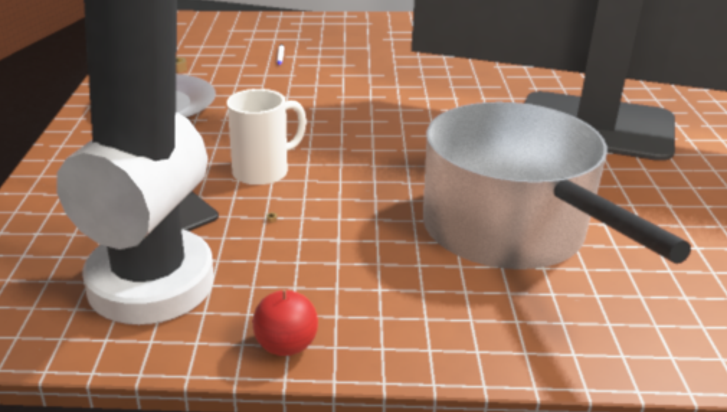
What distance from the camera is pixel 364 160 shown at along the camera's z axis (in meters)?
1.074

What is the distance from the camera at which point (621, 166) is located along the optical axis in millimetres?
1078

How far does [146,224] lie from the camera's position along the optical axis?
0.696 m

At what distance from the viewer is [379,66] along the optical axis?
53.97 inches

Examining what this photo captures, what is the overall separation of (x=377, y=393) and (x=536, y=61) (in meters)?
0.646

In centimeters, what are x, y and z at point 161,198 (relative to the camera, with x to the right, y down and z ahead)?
(-19.1, -0.8, 70.5)

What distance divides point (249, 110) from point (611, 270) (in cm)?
49.9

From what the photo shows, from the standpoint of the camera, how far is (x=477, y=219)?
0.847m

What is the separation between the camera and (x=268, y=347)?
714mm

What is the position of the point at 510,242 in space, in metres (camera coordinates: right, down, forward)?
(0.160, 0.040, 0.850)

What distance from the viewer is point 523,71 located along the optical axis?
1.364 meters

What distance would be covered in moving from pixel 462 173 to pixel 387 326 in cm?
18.4

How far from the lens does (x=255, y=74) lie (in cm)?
133.3

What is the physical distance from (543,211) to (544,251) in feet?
0.186
